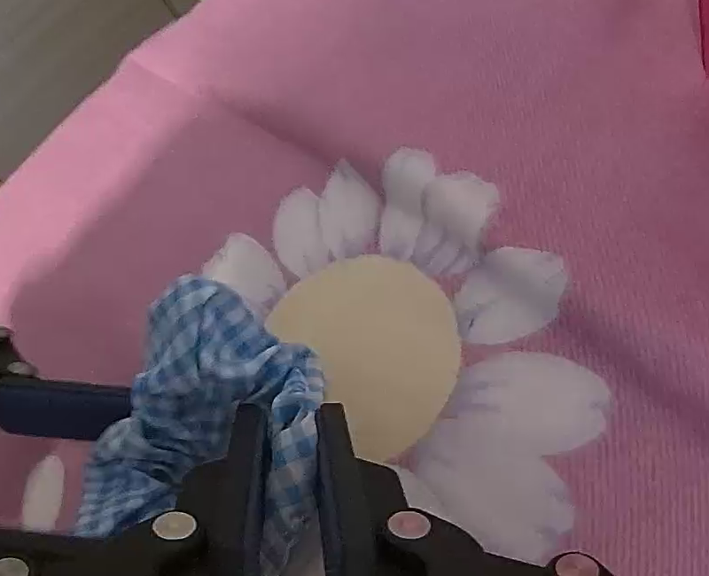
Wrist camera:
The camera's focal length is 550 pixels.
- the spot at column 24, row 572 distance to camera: 5.8 cm
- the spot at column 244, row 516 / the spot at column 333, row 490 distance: 1.6 cm
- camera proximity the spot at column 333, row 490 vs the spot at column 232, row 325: the spot at column 333, row 490
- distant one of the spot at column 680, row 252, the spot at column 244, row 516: the spot at column 680, row 252
